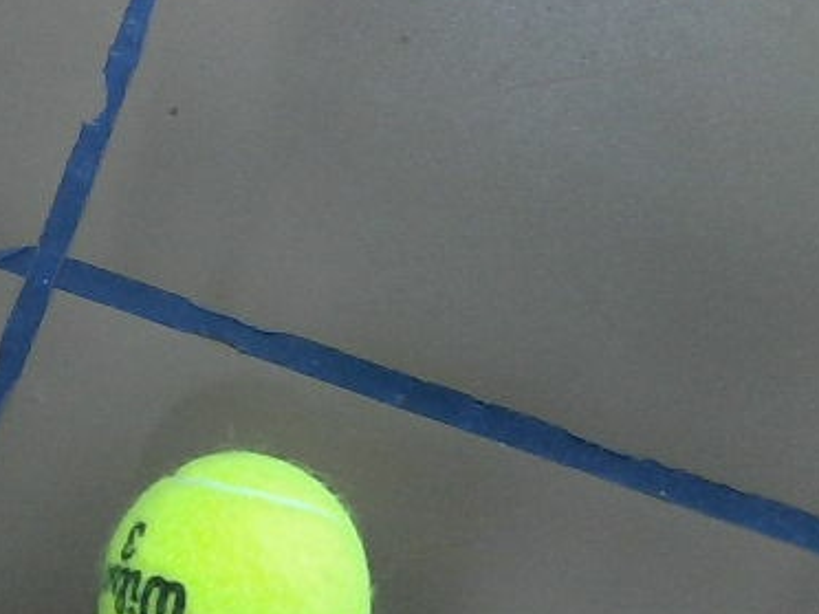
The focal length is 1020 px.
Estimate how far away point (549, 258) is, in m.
0.301
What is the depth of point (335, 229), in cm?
30.6
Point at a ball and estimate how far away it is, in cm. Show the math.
Position in the image: (238, 588)
Opposite edges: (104, 580), (368, 580)
Size in pixels = 368 - 104 = 264 px
True size ≈ 6.4 cm
Depth = focal length · true size / size in pixels = 1020 · 6.4 / 264 = 24.7 cm
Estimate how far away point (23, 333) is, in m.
0.306
